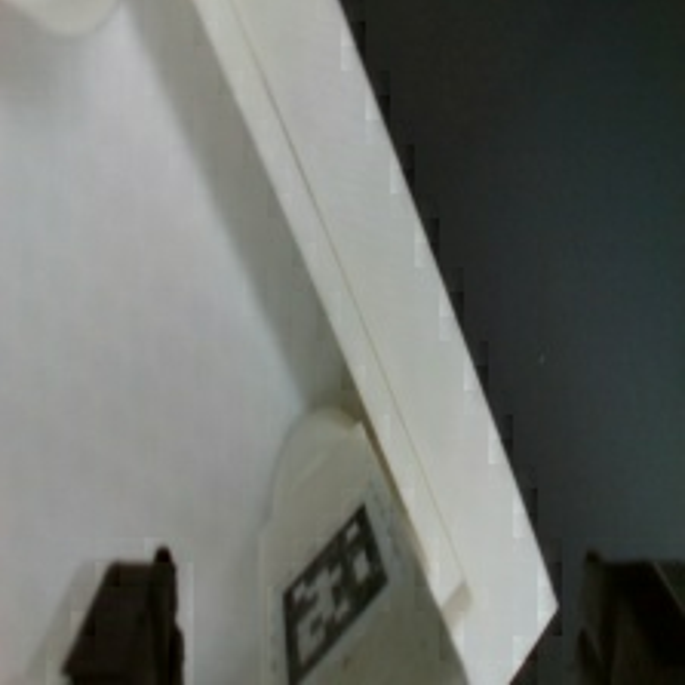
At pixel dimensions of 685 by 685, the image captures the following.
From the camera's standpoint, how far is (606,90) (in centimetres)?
15.8

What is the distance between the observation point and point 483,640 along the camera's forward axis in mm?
138

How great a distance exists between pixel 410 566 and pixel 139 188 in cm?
9.5

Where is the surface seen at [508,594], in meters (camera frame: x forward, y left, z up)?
(0.138, -0.047, -0.040)

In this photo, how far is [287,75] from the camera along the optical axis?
0.113 m

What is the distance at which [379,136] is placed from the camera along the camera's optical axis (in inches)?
4.64

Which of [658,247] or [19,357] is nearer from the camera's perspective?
[19,357]

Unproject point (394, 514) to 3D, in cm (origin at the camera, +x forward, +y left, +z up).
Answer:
(9.5, -1.0, -1.9)

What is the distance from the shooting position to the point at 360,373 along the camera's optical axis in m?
0.124

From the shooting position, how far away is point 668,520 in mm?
180

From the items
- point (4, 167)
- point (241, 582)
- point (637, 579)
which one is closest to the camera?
point (637, 579)

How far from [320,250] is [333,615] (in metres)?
0.051

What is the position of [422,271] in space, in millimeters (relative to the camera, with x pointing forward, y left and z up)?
(123, -20, 10)

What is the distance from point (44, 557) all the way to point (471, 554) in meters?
0.120

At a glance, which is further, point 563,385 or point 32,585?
point 563,385

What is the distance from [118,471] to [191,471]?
0.020 meters

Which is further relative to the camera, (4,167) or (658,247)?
(658,247)

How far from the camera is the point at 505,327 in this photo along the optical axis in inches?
6.29

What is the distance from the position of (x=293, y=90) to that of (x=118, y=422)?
2.90 inches

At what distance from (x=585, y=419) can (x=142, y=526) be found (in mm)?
146

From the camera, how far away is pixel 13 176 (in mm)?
128

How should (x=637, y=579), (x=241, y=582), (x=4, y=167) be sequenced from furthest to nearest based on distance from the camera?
1. (x=241, y=582)
2. (x=4, y=167)
3. (x=637, y=579)

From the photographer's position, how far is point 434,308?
125mm
